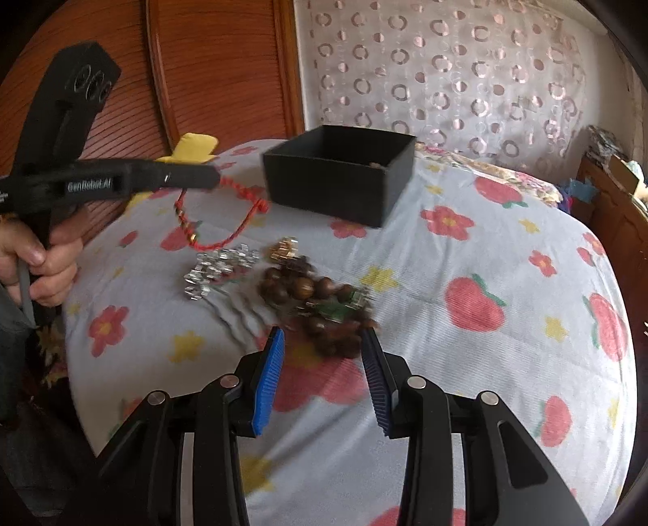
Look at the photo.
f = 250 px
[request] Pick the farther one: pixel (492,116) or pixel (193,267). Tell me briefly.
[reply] Pixel (492,116), it's more distant.
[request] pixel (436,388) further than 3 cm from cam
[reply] yes
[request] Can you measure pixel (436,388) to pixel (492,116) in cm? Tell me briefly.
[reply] I get 208.9 cm.
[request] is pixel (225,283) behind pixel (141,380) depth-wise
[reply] yes
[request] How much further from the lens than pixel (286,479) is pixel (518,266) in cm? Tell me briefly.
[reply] My estimate is 8.2 cm.
